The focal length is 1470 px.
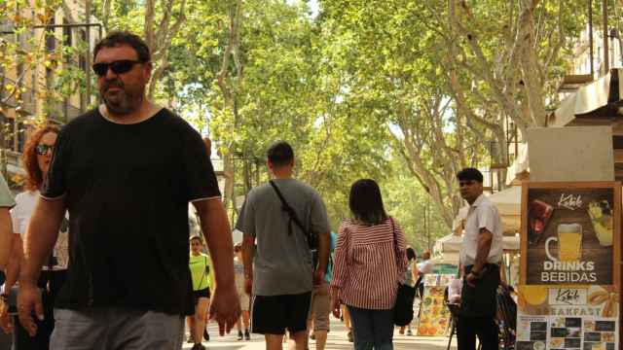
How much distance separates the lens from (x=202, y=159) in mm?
5242

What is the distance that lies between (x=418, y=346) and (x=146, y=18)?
354 inches

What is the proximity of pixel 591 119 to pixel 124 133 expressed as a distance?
8506 millimetres

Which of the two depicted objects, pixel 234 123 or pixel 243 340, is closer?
pixel 243 340

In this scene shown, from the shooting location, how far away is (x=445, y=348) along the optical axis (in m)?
18.7

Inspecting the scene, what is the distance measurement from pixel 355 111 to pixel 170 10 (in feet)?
68.2

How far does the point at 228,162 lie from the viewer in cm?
4622

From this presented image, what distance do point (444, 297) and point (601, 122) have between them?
882 centimetres

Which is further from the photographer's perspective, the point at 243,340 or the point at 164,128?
the point at 243,340

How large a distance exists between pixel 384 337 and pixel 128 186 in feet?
15.3

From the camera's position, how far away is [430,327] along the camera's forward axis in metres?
23.4

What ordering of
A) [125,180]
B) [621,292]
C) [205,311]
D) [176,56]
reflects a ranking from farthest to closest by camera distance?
1. [176,56]
2. [205,311]
3. [621,292]
4. [125,180]

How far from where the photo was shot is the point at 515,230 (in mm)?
23641

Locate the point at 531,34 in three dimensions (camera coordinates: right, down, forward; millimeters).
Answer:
(3515, -2243, 23406)

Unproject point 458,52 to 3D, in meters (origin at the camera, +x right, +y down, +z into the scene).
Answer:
(3.14, -2.62, 31.22)

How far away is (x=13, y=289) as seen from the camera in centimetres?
709

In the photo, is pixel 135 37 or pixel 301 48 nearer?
pixel 135 37

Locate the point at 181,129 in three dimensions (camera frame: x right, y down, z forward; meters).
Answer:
(-0.46, -0.16, 5.18)

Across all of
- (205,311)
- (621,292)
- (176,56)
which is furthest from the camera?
(176,56)

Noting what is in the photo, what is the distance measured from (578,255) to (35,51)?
11581 mm

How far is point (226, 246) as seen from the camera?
523 cm

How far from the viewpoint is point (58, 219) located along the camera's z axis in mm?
5359

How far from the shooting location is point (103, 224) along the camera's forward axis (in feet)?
16.5
